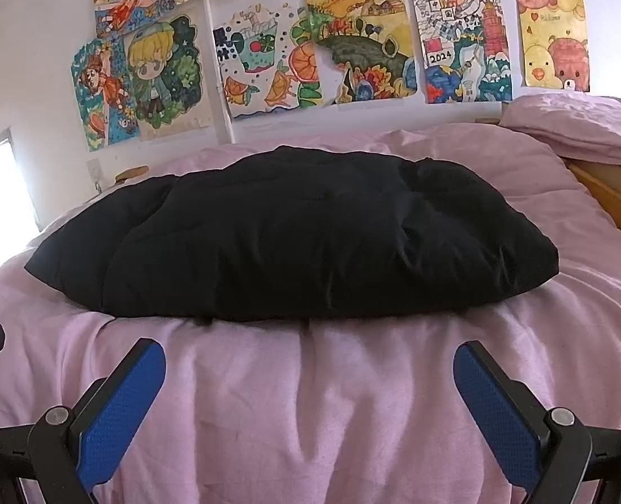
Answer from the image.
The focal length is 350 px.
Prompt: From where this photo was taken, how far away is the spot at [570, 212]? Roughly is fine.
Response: About 37 cm

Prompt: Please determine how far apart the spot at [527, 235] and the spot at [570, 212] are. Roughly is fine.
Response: About 25 cm

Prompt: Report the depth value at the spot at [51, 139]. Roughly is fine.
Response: About 100 cm

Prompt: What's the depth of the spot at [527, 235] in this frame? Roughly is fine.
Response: About 21 cm

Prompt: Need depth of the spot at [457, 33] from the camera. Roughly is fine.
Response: About 73 cm

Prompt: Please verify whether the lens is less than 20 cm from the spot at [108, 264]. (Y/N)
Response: N

